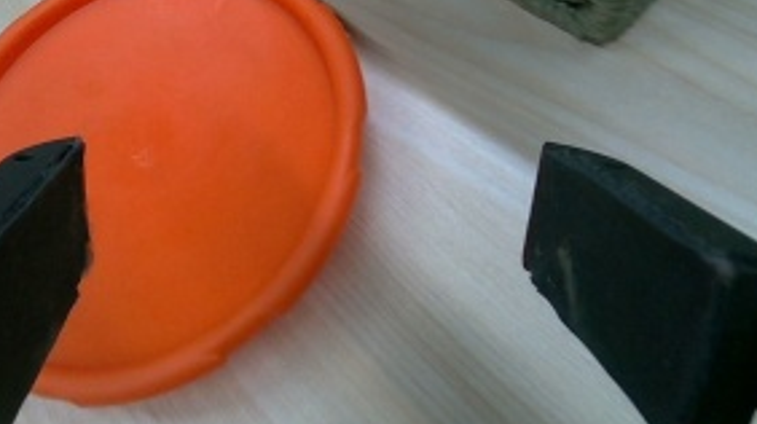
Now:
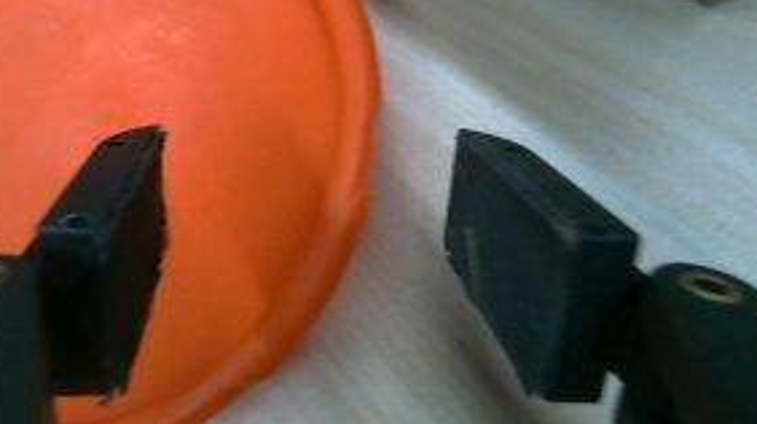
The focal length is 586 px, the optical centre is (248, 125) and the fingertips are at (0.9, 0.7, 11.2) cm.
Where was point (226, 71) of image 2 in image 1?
[243, 100]
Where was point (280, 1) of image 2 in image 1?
[288, 44]
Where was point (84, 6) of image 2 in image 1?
[126, 55]
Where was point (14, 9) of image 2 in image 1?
[68, 56]
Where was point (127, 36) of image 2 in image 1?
[161, 77]
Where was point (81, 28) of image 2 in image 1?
[124, 72]
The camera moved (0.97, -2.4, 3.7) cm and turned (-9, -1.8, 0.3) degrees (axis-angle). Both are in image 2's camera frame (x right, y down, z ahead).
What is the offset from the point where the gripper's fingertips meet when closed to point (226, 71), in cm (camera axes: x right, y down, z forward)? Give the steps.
Match in image 1: (243, 100)
Lens distortion: small
Corrected for the turn = (243, 100) rotated by (9, 1.8, -0.3) degrees = (261, 6)
Parallax in y = 6 - 71 = -65 px
Pixels from centre = 6 - 125 = -119 px
Depth = (focal length × move down - pixels from centre × move ahead) / parallax = (586 × (-2.4) - (-119) × 3.7) / (-65) = (-1406.4 - (-440.3)) / (-65) = -966.1 / (-65) = 14.9 cm
Right of the camera = (x - centre x) × depth / focal length = (226 - 248) × 14.9 / 586 = -0.6 cm
Down from the camera = (y - centre y) × depth / focal length = (71 - 125) × 14.9 / 586 = -1.4 cm
From the fingertips = (right, down, depth) - fingertips = (-0.6, -1.4, 14.9) - (0.9, 0.7, 11.2) = (-1.5, -2.1, 3.7) cm
If I closed now, would that point be between the fingertips? no
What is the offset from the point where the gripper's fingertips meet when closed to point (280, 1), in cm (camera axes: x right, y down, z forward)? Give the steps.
Match in image 1: (288, 44)
Lens distortion: small
Corrected for the turn = (288, 44) rotated by (9, 1.8, -0.3) degrees = (308, -53)
Parallax in y = -53 - 1 = -54 px
Pixels from centre = -53 - 125 = -178 px
Depth = (focal length × move down - pixels from centre × move ahead) / parallax = (586 × (-2.4) - (-178) × 3.7) / (-54) = (-1406.4 - (-658.6)) / (-54) = -747.8 / (-54) = 13.8 cm
Right of the camera = (x - centre x) × depth / focal length = (280 - 248) × 13.8 / 586 = 0.8 cm
Down from the camera = (y - centre y) × depth / focal length = (1 - 125) × 13.8 / 586 = -2.9 cm
From the fingertips = (right, down, depth) - fingertips = (0.8, -2.9, 13.8) - (0.9, 0.7, 11.2) = (-0.1, -3.6, 2.6) cm
If I closed now, would that point be between the fingertips? no
